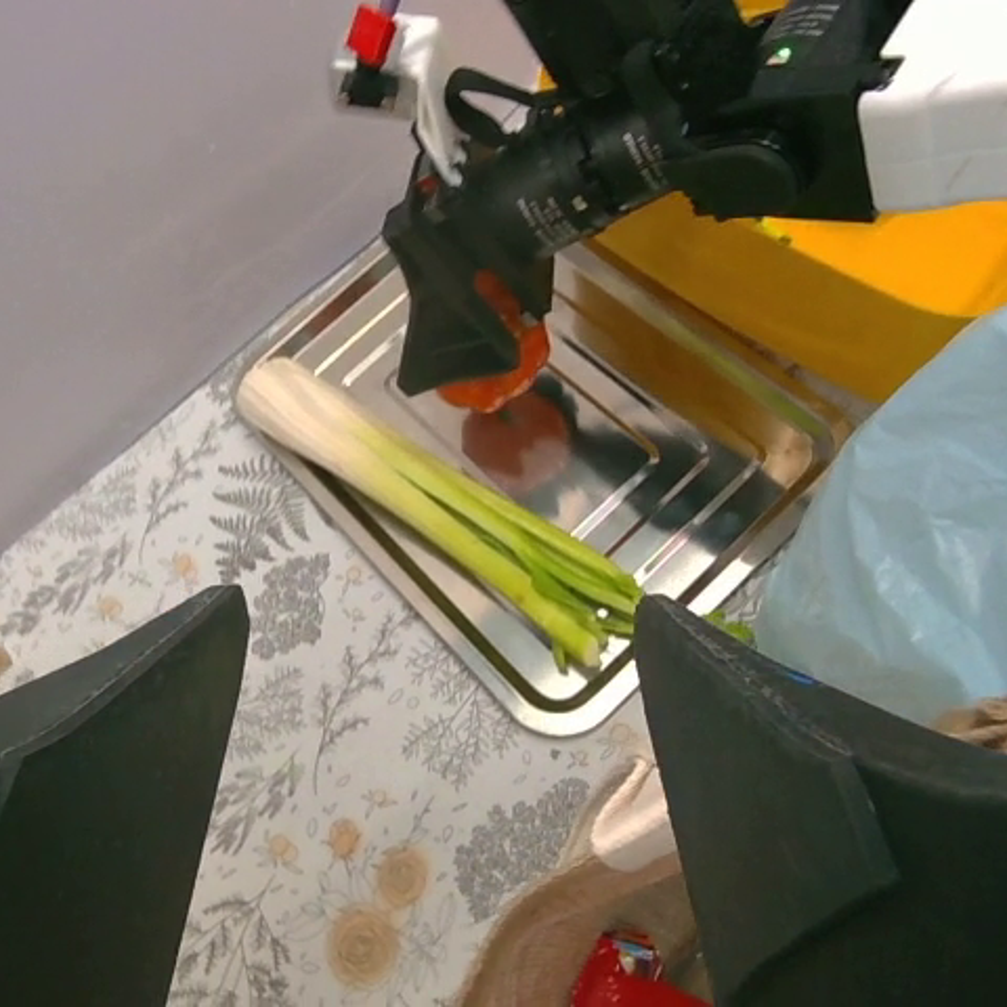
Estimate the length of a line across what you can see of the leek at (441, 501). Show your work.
Physical size ≈ 28.0 cm
Edges: (264, 362), (612, 635)
Apparent size = √((612 - 264)² + (635 - 362)²) = 442 px
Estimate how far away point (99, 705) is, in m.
0.090
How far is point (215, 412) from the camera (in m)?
0.591
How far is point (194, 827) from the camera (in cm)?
12.2
